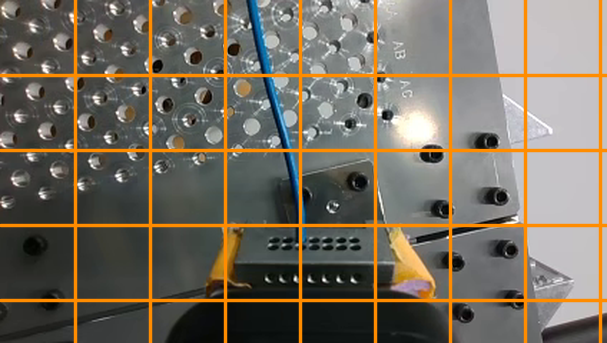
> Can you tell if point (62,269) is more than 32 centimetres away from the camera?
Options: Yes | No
No
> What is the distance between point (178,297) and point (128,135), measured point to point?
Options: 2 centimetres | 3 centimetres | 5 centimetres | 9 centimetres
9 centimetres
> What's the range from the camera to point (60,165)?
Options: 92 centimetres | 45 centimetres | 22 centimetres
22 centimetres
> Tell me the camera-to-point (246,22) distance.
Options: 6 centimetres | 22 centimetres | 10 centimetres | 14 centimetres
22 centimetres
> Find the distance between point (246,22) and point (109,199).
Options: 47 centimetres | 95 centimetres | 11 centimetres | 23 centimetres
11 centimetres
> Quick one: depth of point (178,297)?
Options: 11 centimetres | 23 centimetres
23 centimetres
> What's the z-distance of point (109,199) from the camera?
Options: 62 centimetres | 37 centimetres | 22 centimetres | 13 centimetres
22 centimetres
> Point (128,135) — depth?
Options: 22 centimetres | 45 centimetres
22 centimetres
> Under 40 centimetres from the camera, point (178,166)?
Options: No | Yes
Yes
